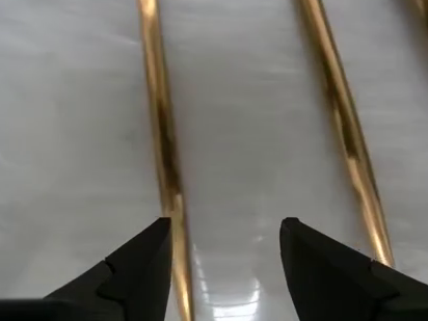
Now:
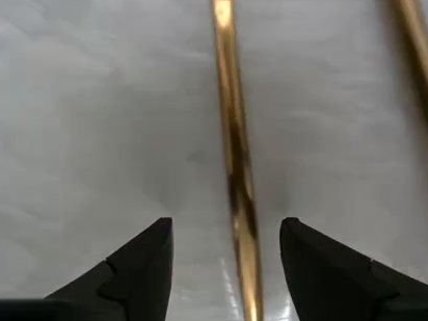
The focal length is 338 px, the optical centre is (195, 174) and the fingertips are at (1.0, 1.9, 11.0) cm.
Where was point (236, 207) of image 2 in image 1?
[169, 186]
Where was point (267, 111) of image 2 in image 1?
[193, 98]
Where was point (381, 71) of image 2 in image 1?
[294, 63]
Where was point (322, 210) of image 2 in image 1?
[245, 187]
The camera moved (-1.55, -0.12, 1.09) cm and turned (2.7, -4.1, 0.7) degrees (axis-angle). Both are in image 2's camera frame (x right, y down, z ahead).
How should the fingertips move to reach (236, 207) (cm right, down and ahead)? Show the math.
In image 1: (169, 186)
Lens distortion: small
Without the rotation = (169, 186) rotated by (-2.7, 4.1, -0.7) degrees = (193, 202)
Parallax in x = 193 − 236 = -43 px
Pixels from centre = 193 − 195 = -2 px
Depth = (focal length × move right − pixels from centre × move ahead) / parallax = (338 × (-1.55) − (-2) × 1.09) / (-43) = (-523.9 − (-2.18)) / (-43) = -521.72 / (-43) = 12.1 cm
Right of the camera = (x − centre x) × depth / focal length = (236 − 195) × 12.1 / 338 = 1.5 cm
Down from the camera = (y − centre y) × depth / focal length = (207 − 174) × 12.1 / 338 = 1.2 cm
Offset = (right, down, depth) − fingertips = (1.5, 1.2, 12.1) − (1.0, 1.9, 11.0) = (0.5, -0.7, 1.1) cm
Between the fingers? maybe
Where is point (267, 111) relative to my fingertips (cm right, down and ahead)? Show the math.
In image 1: (193, 98)
Lens distortion: small
Without the rotation = (193, 98) rotated by (-2.7, 4.1, -0.7) degrees = (216, 114)
Parallax in x = 216 − 267 = -51 px
Pixels from centre = 216 − 195 = 21 px
Depth = (focal length × move right − pixels from centre × move ahead) / parallax = (338 × (-1.55) − 21 × 1.09) / (-51) = (-523.9 − 22.89) / (-51) = -546.79 / (-51) = 10.7 cm
Right of the camera = (x − centre x) × depth / focal length = (267 − 195) × 10.7 / 338 = 2.3 cm
Down from the camera = (y − centre y) × depth / focal length = (111 − 174) × 10.7 / 338 = -2.0 cm
Offset = (right, down, depth) − fingertips = (2.3, -2.0, 10.7) − (1.0, 1.9, 11.0) = (1.3, -3.9, -0.3) cm
Between the fingers? no
